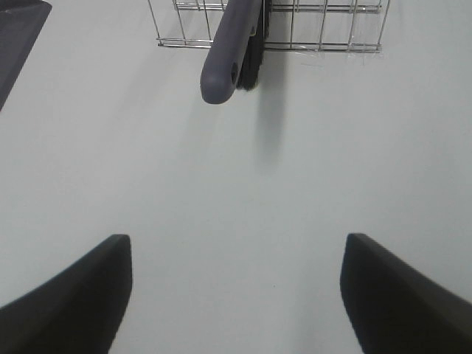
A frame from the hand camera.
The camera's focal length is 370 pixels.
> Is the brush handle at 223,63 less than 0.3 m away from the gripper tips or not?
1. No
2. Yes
2
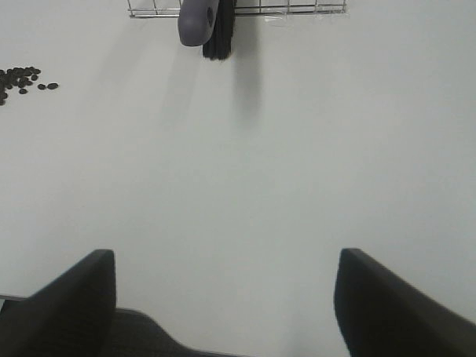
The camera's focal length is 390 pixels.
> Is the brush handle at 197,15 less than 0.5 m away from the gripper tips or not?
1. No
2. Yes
2
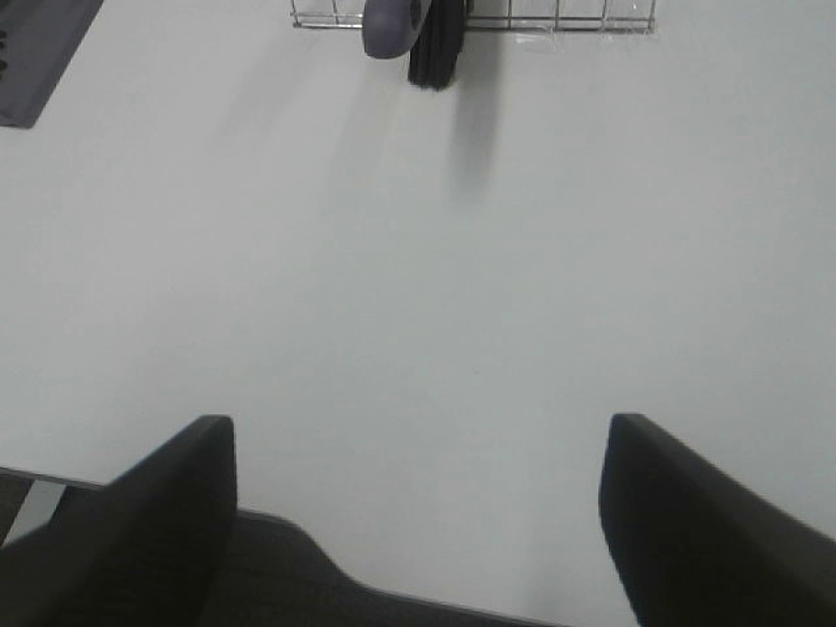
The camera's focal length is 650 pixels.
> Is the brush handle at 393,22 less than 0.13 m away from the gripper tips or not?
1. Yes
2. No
2
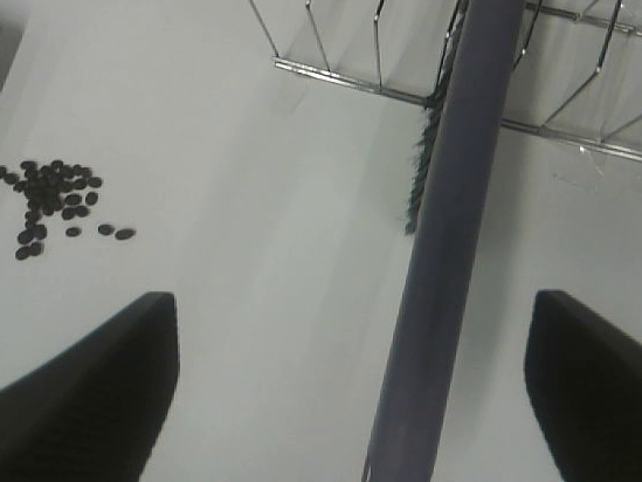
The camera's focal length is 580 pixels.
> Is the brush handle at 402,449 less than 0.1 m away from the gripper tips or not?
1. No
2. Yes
1
